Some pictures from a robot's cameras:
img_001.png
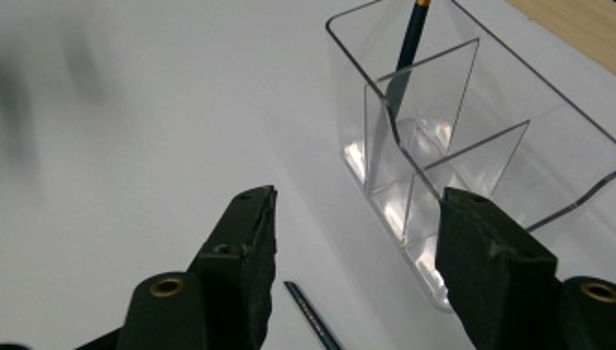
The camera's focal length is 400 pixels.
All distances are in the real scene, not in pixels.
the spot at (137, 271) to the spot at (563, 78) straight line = 0.33m
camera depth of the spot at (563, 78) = 0.30m
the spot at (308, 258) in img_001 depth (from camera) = 0.24m
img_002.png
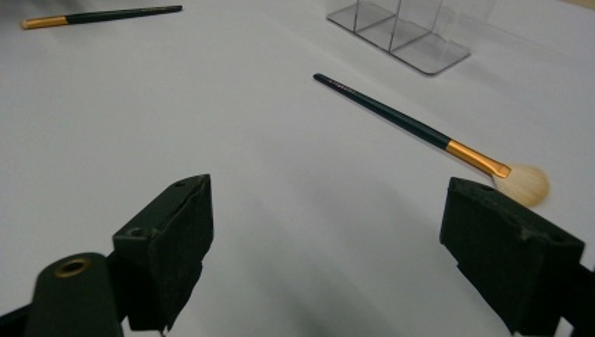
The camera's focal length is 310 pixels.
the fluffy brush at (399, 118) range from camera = 0.20m
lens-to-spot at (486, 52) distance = 0.25m
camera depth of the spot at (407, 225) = 0.16m
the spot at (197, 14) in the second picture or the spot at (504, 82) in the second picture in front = The spot at (504, 82) in the second picture
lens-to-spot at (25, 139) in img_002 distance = 0.21m
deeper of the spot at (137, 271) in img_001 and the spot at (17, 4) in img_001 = The spot at (17, 4) in img_001
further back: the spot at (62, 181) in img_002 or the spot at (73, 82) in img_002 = The spot at (73, 82) in img_002
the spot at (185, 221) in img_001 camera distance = 0.26m
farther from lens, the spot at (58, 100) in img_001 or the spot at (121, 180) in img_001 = The spot at (58, 100) in img_001
